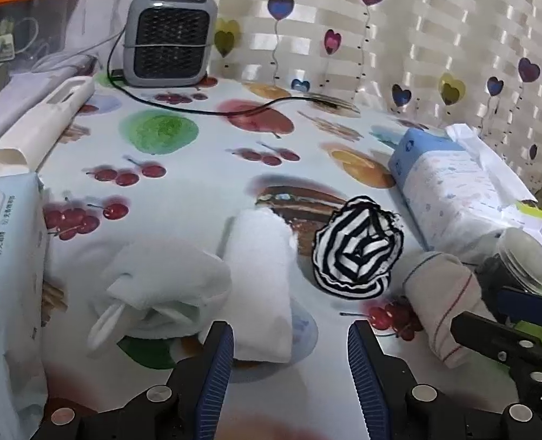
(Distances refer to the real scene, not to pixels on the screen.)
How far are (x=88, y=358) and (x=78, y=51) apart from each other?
61.9cm

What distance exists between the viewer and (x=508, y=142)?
0.731 m

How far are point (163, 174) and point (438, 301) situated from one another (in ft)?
0.759

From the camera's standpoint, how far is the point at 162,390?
0.246 ft

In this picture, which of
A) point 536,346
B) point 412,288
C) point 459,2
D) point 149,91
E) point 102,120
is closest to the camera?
point 536,346

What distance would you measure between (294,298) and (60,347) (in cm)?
14.4

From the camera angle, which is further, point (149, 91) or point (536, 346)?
point (149, 91)

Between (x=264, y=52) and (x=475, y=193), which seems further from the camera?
(x=264, y=52)

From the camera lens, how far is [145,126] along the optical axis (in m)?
0.327

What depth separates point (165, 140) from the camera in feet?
1.027

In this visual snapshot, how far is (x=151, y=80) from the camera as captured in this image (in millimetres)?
398

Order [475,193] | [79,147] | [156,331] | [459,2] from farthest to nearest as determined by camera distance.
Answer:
[459,2] → [79,147] → [475,193] → [156,331]

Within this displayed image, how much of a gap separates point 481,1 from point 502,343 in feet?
2.321

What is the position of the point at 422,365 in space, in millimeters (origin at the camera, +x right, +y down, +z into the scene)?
(97, 93, 183)

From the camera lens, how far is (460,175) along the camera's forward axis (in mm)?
258

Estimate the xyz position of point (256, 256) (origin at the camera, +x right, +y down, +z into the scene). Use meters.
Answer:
(-0.008, 0.021, 0.192)

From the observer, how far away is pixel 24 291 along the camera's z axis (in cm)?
11.8

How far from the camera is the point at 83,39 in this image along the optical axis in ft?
1.780

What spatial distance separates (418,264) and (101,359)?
201 millimetres

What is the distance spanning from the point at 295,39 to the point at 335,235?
1.519 ft

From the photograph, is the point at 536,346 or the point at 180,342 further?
the point at 180,342

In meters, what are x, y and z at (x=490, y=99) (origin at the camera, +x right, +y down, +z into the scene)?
(0.488, -0.284, 0.598)

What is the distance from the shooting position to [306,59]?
1.847ft
